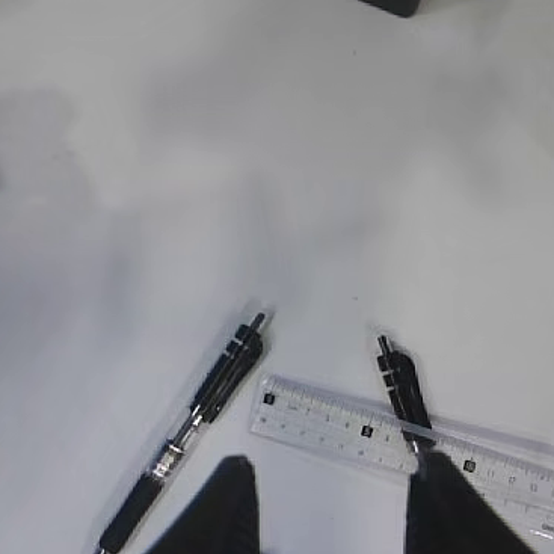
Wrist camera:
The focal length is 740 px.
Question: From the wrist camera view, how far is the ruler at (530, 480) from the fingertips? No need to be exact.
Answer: About 25 centimetres from the ruler at (530, 480).

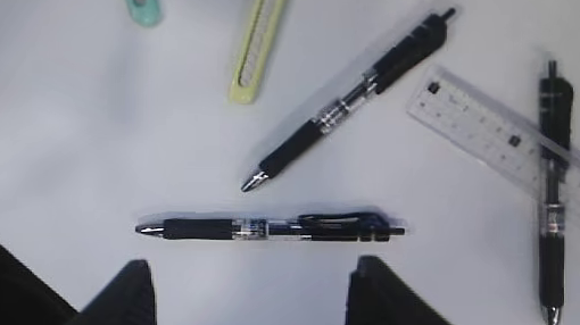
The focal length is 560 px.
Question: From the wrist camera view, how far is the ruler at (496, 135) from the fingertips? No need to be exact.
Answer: About 23 centimetres from the ruler at (496, 135).

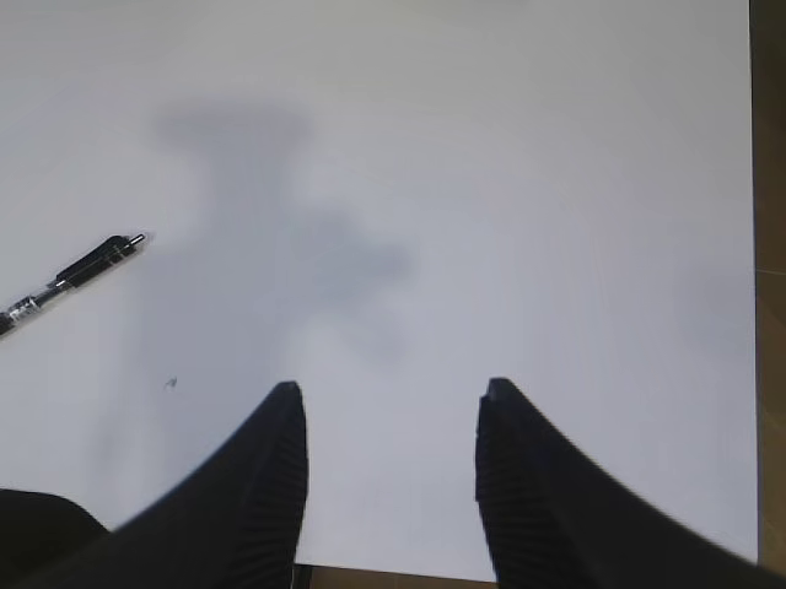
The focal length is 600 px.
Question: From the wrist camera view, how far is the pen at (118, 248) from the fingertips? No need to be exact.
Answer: About 32 centimetres from the pen at (118, 248).

